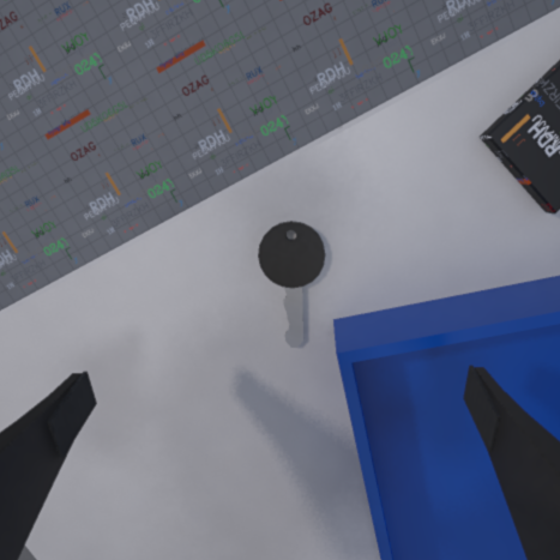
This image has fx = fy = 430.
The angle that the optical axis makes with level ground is 75°.
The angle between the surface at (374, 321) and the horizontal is 90°.
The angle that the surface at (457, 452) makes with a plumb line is 90°.
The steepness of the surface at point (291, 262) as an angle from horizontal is 0°.
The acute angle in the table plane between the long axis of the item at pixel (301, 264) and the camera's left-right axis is 72°.
